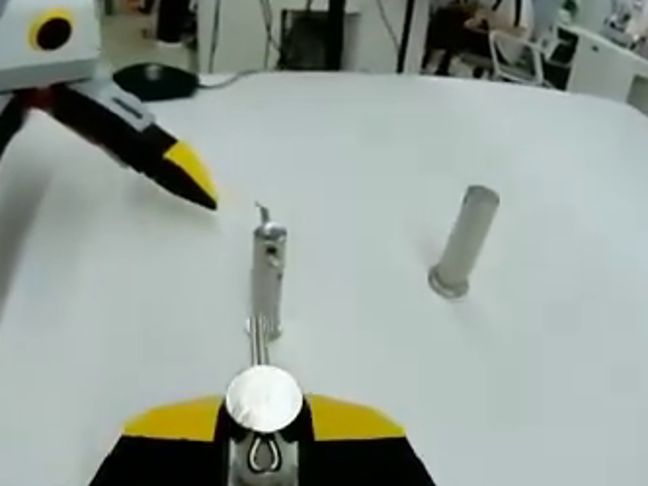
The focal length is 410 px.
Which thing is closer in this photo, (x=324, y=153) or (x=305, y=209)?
(x=305, y=209)

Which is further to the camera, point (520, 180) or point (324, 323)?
point (520, 180)

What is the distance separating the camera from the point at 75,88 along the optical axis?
21.7cm

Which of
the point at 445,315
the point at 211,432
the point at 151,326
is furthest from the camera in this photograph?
the point at 445,315

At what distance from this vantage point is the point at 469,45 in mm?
1991

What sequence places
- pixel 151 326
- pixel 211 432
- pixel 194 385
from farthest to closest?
pixel 151 326 > pixel 194 385 > pixel 211 432

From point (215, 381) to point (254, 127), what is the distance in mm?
265

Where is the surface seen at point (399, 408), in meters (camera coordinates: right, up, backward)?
(0.036, -0.075, -0.178)

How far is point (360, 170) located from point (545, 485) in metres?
0.265

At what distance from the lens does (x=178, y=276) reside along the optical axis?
0.222 metres

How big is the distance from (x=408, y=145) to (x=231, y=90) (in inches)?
8.54

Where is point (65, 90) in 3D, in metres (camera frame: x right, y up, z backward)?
(-0.163, 0.097, -0.215)

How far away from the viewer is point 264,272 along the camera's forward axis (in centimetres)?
16.9

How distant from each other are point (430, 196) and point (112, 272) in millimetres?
236

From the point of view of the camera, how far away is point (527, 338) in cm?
21.7

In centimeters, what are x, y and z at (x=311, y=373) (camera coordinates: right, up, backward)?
(-0.5, -6.1, -18.7)

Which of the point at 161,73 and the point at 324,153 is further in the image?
the point at 161,73

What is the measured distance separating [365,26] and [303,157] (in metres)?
1.781

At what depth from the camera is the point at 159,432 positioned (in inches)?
3.31

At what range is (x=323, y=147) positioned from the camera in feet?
1.182

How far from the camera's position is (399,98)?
0.487 m

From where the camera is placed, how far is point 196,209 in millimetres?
271

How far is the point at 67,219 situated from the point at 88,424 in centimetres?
15.8
